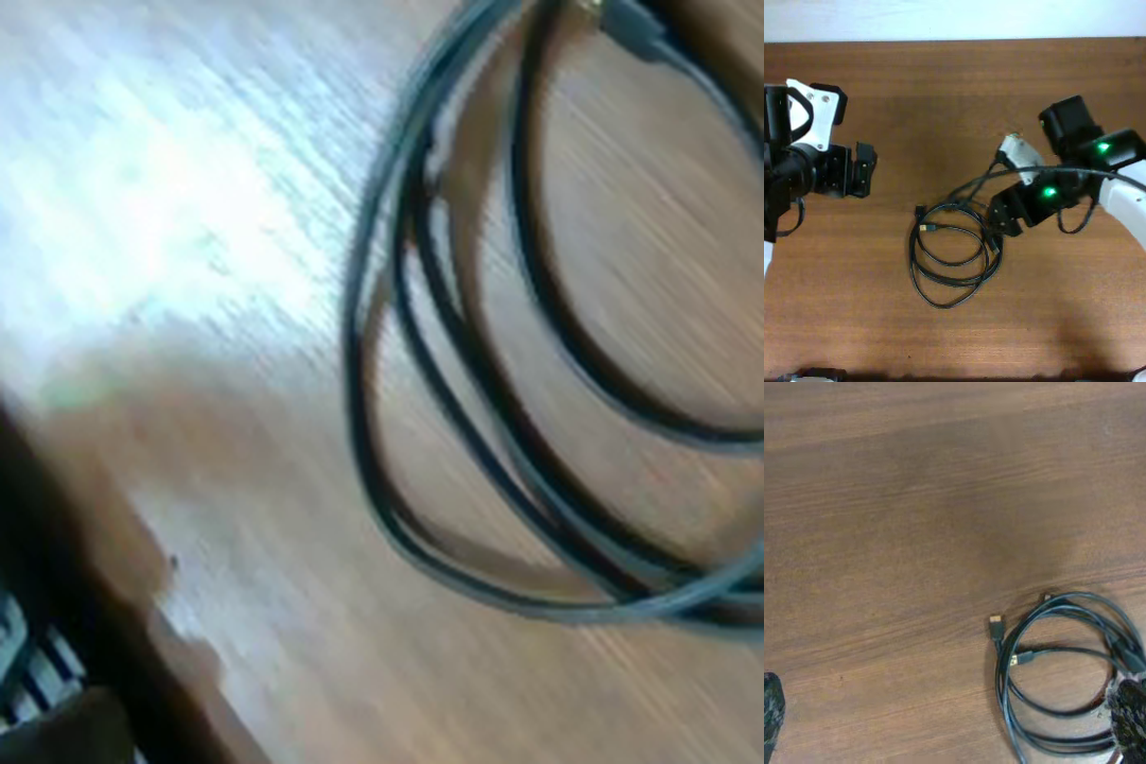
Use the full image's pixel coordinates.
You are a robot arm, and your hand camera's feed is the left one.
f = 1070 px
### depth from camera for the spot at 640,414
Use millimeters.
It's about 266 millimeters away.

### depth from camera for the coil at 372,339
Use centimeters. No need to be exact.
I'd estimate 33 centimeters.

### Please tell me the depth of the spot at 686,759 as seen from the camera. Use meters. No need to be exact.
Somewhere near 0.27 meters.

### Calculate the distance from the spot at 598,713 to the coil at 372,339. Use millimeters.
Estimated: 126 millimeters.

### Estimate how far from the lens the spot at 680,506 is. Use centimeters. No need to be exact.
It's about 26 centimeters away.

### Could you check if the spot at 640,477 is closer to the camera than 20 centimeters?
no

